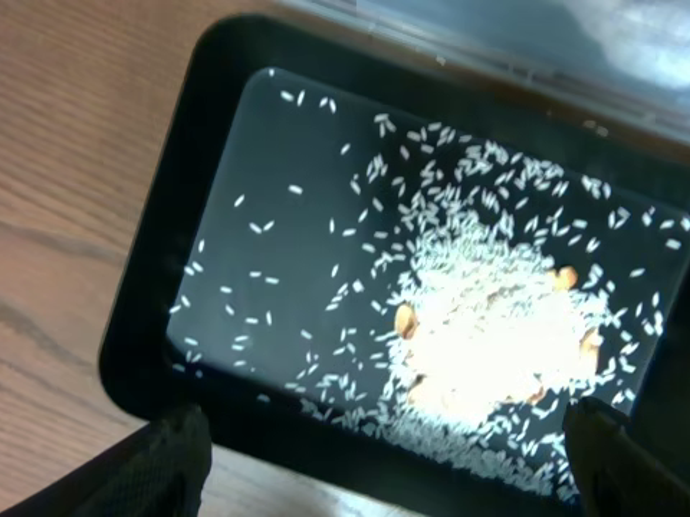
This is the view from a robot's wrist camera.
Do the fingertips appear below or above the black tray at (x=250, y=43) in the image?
below
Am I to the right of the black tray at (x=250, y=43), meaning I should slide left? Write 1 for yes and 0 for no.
1
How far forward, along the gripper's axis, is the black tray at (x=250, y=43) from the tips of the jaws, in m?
0.168
